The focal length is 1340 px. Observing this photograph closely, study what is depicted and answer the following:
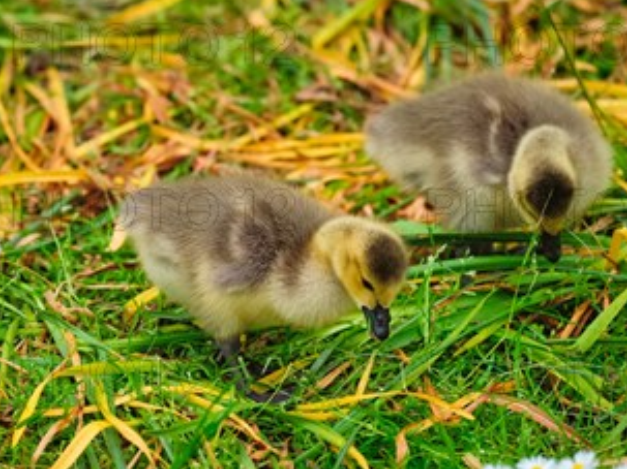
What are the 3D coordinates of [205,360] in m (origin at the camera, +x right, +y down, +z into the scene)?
(-0.31, 0.36, 3.83)

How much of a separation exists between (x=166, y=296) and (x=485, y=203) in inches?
38.8

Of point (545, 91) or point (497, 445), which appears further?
point (545, 91)

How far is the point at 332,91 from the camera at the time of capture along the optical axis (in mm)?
4966

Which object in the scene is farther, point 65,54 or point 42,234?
point 65,54

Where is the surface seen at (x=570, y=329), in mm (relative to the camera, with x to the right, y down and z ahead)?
(735, 274, 3916)

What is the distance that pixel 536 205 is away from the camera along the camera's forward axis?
3773 mm

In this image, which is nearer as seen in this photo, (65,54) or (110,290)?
(110,290)

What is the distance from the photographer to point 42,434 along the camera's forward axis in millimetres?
3521

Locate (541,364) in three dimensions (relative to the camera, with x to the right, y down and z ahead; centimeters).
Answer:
(62, 35, 369)

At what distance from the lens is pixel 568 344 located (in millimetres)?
3838

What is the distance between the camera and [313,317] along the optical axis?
3540 mm

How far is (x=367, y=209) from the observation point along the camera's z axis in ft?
14.7

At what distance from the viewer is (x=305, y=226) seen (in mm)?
3586

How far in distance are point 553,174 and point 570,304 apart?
1.60 ft

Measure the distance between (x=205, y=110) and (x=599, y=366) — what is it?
1.84 meters

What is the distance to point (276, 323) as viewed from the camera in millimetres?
3716

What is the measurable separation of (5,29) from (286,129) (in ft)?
3.84

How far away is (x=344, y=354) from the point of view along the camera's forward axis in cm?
383

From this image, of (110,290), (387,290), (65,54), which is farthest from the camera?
(65,54)

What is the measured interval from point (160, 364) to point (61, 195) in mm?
1017

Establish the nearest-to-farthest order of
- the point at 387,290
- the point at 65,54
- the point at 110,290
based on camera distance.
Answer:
the point at 387,290, the point at 110,290, the point at 65,54

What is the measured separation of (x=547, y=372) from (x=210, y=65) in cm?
196
